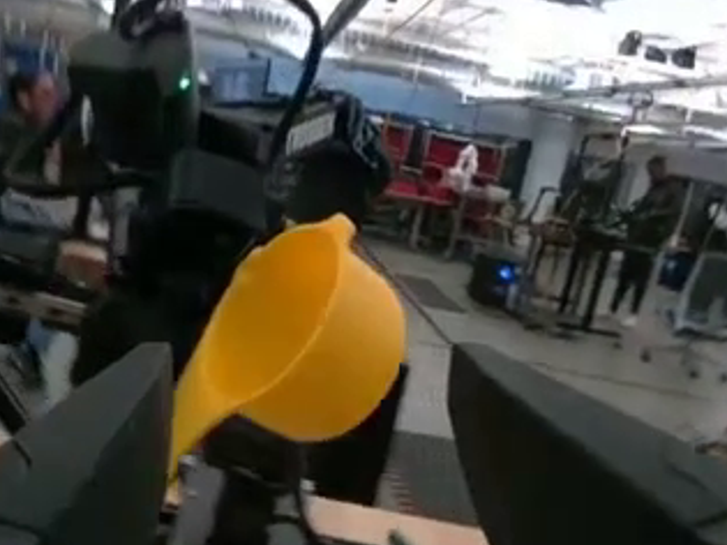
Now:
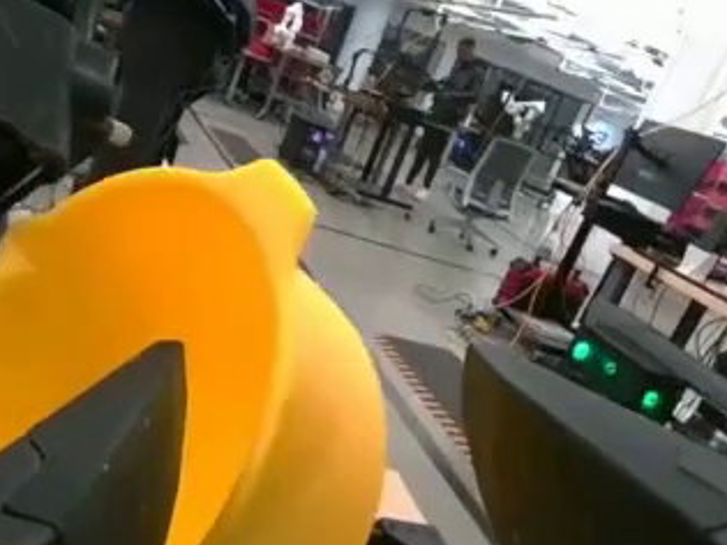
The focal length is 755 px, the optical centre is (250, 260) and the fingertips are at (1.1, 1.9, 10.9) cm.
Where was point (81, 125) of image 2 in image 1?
[271, 218]
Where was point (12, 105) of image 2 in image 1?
[241, 210]
